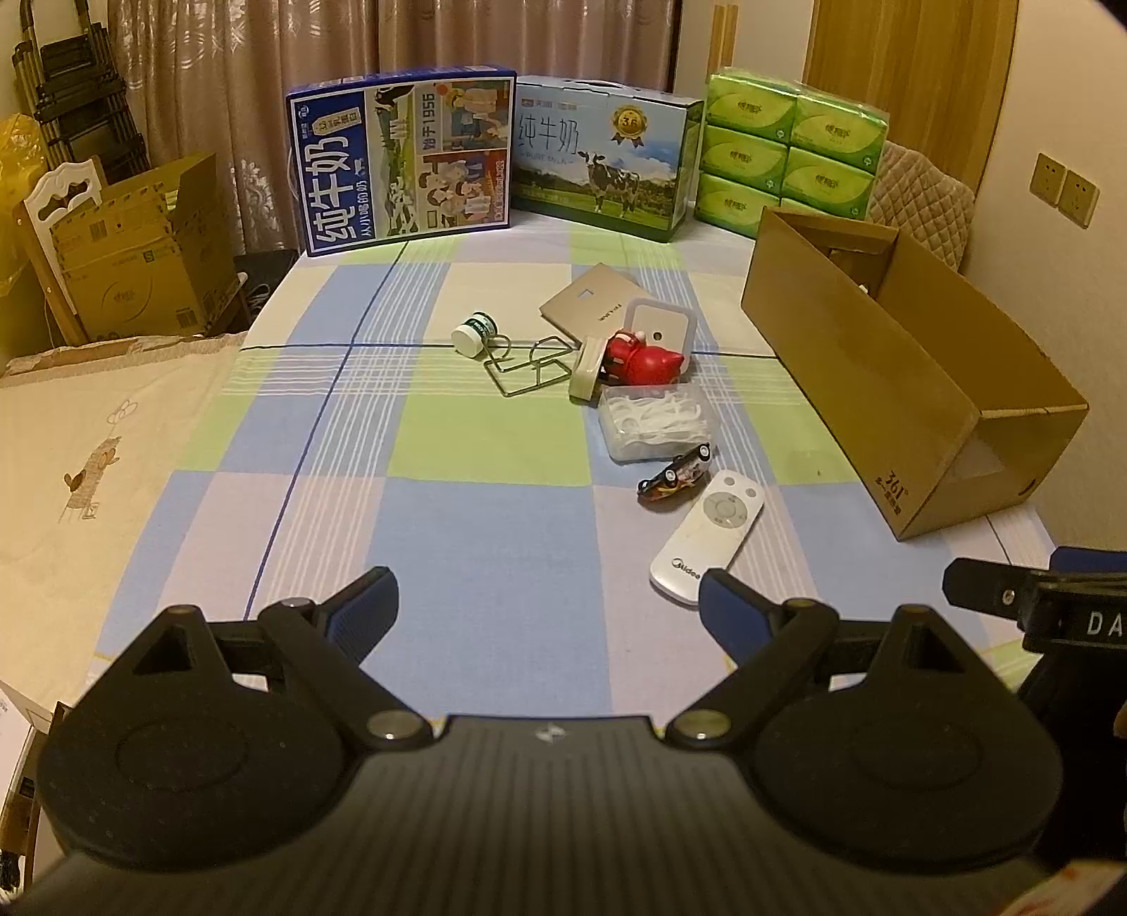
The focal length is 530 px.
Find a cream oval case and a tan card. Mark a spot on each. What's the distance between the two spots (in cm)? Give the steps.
Cream oval case: pixel (587, 370), depth ≈ 40.9 cm
Tan card: pixel (589, 311), depth ≈ 49.8 cm
Difference in the image plane ≈ 7.2 cm
Depth difference = 49.8 − 40.9 = 8.9 cm
Distance = √(difference in the image plane² + depth difference²) = √(7.2² + 8.9²) = 11.4 cm
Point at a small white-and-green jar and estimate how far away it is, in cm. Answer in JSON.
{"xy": [474, 332], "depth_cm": 45.6}
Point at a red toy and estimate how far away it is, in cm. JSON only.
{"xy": [642, 360], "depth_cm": 41.5}
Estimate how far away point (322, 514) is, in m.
0.335
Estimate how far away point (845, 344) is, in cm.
38.1
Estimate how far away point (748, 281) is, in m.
0.534
